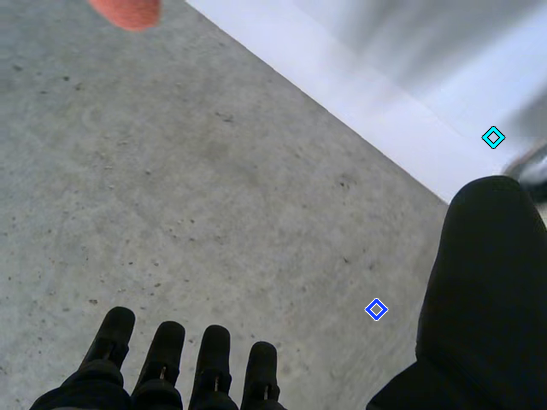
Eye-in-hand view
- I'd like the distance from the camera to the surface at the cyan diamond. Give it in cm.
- Depth: 33.1 cm.
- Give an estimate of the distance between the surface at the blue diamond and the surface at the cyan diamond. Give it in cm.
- approx 30.0 cm
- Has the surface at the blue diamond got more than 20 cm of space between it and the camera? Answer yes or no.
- Yes
